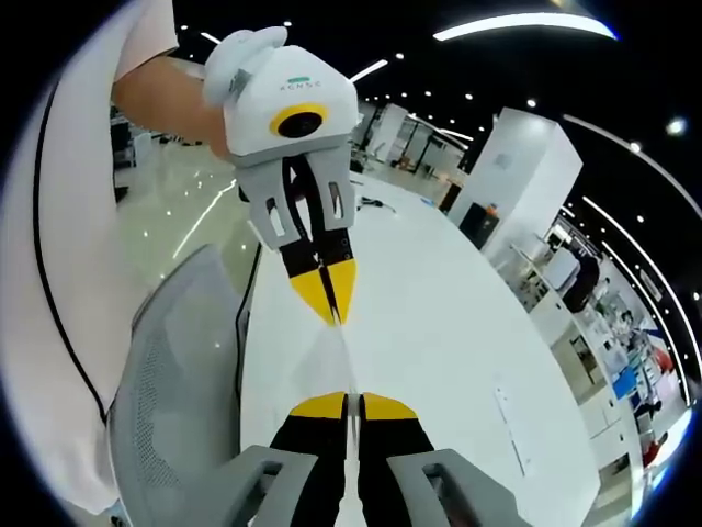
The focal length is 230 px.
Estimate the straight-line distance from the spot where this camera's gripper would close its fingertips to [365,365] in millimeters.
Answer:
315

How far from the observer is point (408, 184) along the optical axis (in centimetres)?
475.0

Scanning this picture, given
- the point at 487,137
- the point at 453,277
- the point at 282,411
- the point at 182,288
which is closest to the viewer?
the point at 182,288

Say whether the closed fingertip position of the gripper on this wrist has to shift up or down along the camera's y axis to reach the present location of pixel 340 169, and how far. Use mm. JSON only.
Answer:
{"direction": "up", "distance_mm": 128}

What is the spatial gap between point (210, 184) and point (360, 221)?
132.18 inches

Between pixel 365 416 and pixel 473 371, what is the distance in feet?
1.78

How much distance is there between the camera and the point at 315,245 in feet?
0.53

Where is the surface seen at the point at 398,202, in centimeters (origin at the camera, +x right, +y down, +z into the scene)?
(29.2, -49.2, 136.7)

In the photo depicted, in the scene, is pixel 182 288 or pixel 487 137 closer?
pixel 182 288

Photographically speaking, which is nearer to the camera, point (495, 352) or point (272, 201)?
point (272, 201)

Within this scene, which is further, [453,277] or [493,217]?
[493,217]

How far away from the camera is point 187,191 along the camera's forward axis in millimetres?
2636

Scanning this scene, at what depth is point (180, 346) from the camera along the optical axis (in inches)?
9.26

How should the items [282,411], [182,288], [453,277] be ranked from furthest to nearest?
1. [453,277]
2. [282,411]
3. [182,288]

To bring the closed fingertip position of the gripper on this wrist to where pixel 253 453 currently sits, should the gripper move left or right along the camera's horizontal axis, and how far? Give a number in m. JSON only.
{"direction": "left", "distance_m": 0.041}

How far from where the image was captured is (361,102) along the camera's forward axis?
4.47m

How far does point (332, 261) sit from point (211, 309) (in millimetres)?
272

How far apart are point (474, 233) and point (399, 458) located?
2.77 metres

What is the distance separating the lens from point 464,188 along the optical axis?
292.0 centimetres

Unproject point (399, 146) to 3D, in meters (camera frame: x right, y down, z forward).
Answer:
(1.215, -3.423, 5.080)

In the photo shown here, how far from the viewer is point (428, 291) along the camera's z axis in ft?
2.31

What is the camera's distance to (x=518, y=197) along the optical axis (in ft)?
6.56

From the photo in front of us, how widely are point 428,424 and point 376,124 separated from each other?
20.068 ft

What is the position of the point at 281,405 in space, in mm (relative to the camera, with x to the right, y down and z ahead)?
(-108, 190, 308)

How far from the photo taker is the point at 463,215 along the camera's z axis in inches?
111.34

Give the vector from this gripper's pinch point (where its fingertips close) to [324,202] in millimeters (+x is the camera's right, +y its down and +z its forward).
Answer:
(-30, -108, 21)

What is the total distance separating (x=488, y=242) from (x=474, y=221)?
1.007 feet
